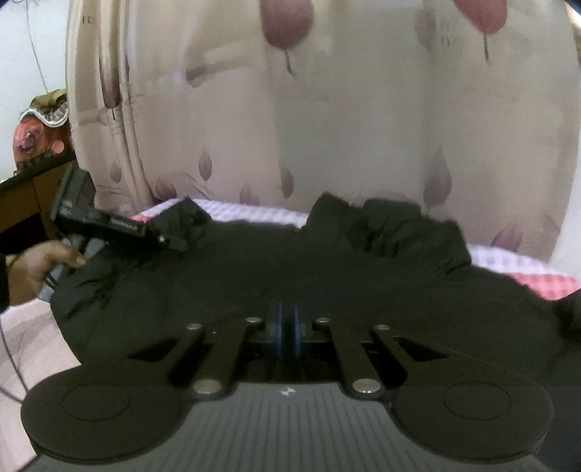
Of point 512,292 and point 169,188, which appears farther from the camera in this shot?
point 169,188

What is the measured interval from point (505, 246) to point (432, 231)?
13.8 centimetres

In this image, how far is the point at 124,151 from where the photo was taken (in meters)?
0.602

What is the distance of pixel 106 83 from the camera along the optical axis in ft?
1.649

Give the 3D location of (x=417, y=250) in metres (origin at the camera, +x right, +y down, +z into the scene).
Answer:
(0.160, 0.009, 0.296)

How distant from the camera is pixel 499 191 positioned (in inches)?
10.52

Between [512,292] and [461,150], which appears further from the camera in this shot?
[461,150]

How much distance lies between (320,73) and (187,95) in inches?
12.96

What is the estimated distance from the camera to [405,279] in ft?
0.884

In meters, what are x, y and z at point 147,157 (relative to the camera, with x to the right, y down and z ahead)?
(-0.354, -0.221, 0.608)

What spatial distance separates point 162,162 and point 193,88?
0.731 ft

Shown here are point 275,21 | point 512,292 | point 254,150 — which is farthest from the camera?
point 254,150

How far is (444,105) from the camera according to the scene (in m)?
0.250

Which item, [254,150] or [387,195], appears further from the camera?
[254,150]

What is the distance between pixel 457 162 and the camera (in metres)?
0.281

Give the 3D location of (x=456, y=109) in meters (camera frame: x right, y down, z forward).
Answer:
(0.204, -0.158, 0.243)

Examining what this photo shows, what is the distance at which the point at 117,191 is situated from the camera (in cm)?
86.7

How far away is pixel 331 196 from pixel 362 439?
37.4cm

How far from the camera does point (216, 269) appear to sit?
0.310 meters

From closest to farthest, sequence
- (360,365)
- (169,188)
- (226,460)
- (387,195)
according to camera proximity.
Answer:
(226,460) < (360,365) < (387,195) < (169,188)

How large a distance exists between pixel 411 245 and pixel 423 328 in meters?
0.122

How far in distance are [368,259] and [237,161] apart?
34.7cm

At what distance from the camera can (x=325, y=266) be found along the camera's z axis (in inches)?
11.89
